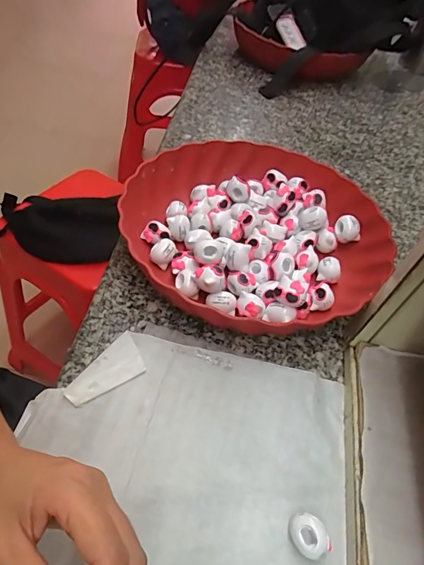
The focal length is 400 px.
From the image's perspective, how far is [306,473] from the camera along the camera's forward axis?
26.3 centimetres

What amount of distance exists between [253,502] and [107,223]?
1.925ft

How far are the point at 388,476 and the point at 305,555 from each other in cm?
7.9

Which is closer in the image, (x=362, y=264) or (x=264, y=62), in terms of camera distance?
(x=362, y=264)

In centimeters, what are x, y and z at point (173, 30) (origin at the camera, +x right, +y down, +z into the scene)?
(-13.5, -77.5, 138.4)

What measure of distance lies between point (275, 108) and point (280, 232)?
31.2 centimetres

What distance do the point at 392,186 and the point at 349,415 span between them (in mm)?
351

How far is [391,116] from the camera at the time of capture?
2.251 feet

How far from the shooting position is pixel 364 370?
315 mm

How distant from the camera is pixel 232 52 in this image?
0.80 meters

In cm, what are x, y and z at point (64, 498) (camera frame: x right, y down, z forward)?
(-6.3, 9.2, 15.1)

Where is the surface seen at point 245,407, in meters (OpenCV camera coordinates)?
(0.024, 0.095, 0.289)

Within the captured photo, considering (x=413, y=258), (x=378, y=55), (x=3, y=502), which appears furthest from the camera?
(x=378, y=55)

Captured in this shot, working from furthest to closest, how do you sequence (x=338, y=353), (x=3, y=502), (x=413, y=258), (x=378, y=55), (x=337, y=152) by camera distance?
(x=378, y=55)
(x=337, y=152)
(x=338, y=353)
(x=413, y=258)
(x=3, y=502)

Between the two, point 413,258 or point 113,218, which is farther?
point 113,218

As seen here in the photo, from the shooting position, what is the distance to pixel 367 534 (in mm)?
229

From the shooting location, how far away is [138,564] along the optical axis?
15.3cm

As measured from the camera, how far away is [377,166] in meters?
0.58

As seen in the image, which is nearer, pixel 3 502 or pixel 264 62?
pixel 3 502

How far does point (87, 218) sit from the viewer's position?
74.1 cm

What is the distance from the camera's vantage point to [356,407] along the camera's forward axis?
0.969 ft

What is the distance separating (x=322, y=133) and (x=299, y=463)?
49.1cm

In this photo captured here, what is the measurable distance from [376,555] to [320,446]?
0.07 m
